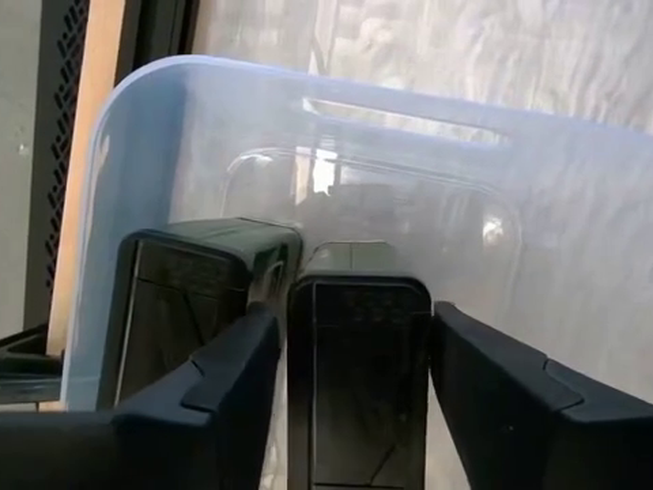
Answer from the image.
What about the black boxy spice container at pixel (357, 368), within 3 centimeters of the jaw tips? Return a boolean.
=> true
